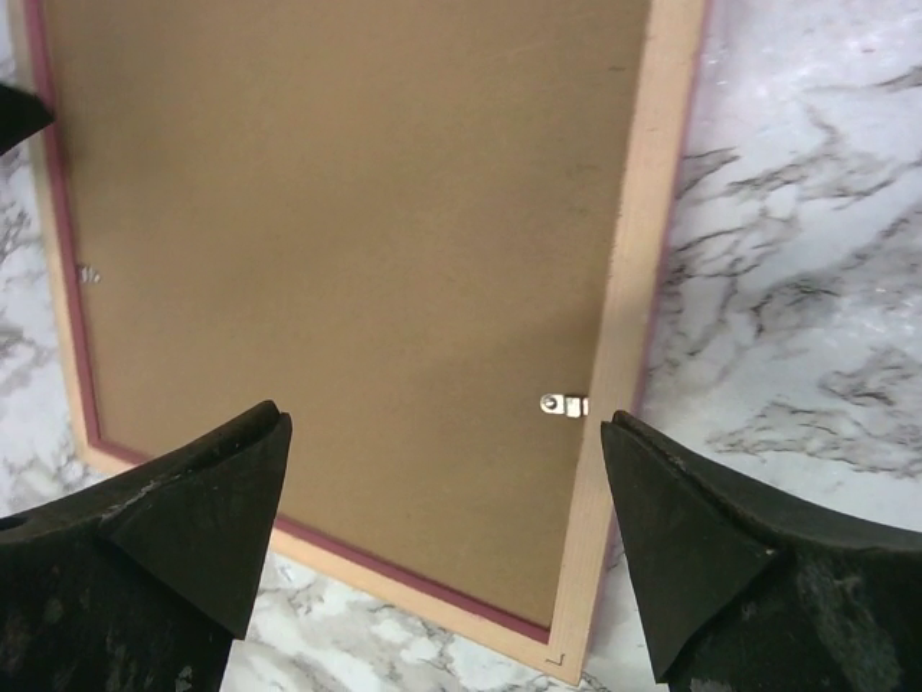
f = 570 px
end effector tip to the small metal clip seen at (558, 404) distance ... 77 mm
